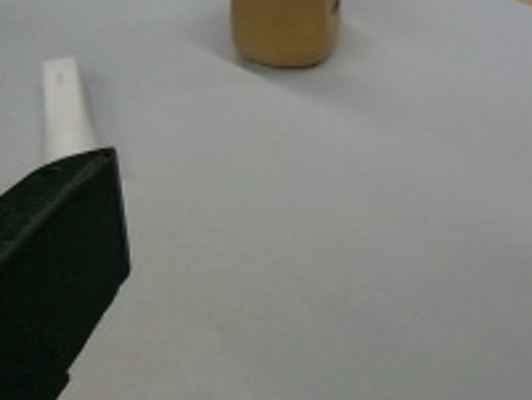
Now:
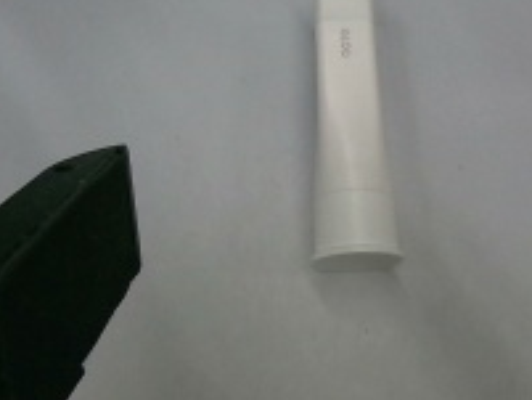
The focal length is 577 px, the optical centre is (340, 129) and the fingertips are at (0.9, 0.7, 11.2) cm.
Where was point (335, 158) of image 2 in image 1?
[56, 141]
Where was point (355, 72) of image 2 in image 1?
[67, 91]
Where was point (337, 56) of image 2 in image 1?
[54, 86]
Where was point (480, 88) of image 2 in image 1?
[160, 100]
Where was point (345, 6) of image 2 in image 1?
[59, 65]
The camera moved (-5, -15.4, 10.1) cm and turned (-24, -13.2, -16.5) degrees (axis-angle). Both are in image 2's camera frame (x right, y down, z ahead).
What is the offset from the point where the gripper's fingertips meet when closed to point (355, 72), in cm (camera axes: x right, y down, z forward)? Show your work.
Same point in image 1: (67, 91)
Lens distortion: small
Without the rotation = (67, 91) rotated by (24, 13.2, 16.5) degrees = (248, -225)
Disparity in y = -225 - 72 = -297 px
Pixels from centre = -225 - 129 = -354 px
Depth = (focal length · move down - pixels from centre · move ahead) / disparity = (577 · (-15.4) - (-354) · 10.1) / (-297) = (-8885.8 - (-3575.4)) / (-297) = -5310.4 / (-297) = 17.9 cm
Right of the camera = (x - centre x) · depth / focal length = (355 - 340) · 17.9 / 577 = 0.5 cm
Down from the camera = (y - centre y) · depth / focal length = (72 - 129) · 17.9 / 577 = -1.8 cm
From the fingertips = (right, down, depth) - fingertips = (0.5, -1.8, 17.9) - (0.9, 0.7, 11.2) = (-0.4, -2.5, 6.7) cm
Between the fingers? no
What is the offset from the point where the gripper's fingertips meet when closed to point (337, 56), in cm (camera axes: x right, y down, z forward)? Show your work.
Same point in image 1: (54, 86)
Lens distortion: small
Without the rotation = (54, 86) rotated by (24, 13.2, 16.5) degrees = (236, -234)
Disparity in y = -234 - 56 = -290 px
Pixels from centre = -234 - 129 = -363 px
Depth = (focal length · move down - pixels from centre · move ahead) / disparity = (577 · (-15.4) - (-363) · 10.1) / (-290) = (-8885.8 - (-3666.3)) / (-290) = -5219.5 / (-290) = 18.0 cm
Right of the camera = (x - centre x) · depth / focal length = (337 - 340) · 18.0 / 577 = -0.1 cm
Down from the camera = (y - centre y) · depth / focal length = (56 - 129) · 18.0 / 577 = -2.3 cm
From the fingertips = (right, down, depth) - fingertips = (-0.1, -2.3, 18.0) - (0.9, 0.7, 11.2) = (-1.0, -3.0, 6.8) cm
Between the fingers? no
